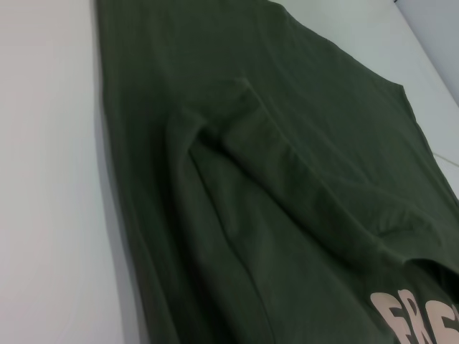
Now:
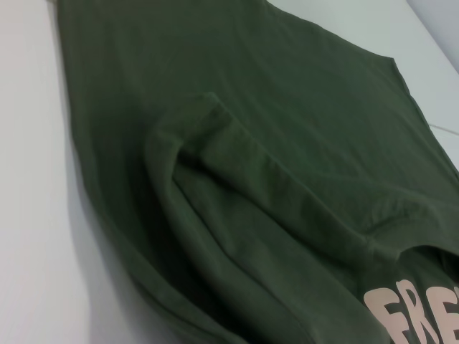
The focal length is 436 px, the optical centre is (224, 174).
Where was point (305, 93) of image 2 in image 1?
[319, 103]
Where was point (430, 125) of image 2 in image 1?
[434, 153]
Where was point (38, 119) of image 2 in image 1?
[71, 81]
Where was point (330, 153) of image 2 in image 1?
[340, 161]
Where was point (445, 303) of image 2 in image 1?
[443, 318]
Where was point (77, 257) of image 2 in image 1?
[98, 215]
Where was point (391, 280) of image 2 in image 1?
[393, 288]
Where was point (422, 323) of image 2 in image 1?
[422, 332]
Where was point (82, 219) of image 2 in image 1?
[105, 181]
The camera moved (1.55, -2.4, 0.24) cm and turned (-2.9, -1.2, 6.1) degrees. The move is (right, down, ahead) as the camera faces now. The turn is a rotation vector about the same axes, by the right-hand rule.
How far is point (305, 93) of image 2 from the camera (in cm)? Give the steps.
In image 1: (319, 103)
Lens distortion: small
Without the rotation = (319, 103) rotated by (2.9, 1.2, -6.1) degrees = (320, 69)
Parallax in y = 69 - 93 = -24 px
Pixels from centre = 69 - 174 = -105 px
Depth = (focal length * move down - pixels from centre * move ahead) / parallax = (436 * (-2.4) - (-105) * 0.24) / (-24) = (-1046.4 - (-25.2)) / (-24) = -1021.2 / (-24) = 42.6 cm
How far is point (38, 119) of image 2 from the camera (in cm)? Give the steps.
In image 1: (71, 81)
Lens distortion: small
Without the rotation = (71, 81) rotated by (2.9, 1.2, -6.1) degrees = (69, 75)
Parallax in y = 75 - 119 = -44 px
Pixels from centre = 75 - 174 = -99 px
Depth = (focal length * move down - pixels from centre * move ahead) / parallax = (436 * (-2.4) - (-99) * 0.24) / (-44) = (-1046.4 - (-23.76)) / (-44) = -1022.64 / (-44) = 23.2 cm
